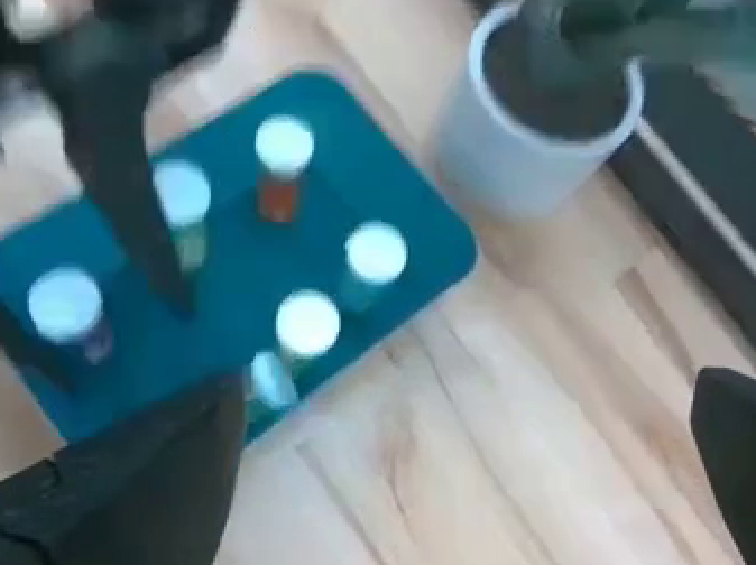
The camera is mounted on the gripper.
measured fingertip distance to the basket at (x=422, y=234) - 247 mm
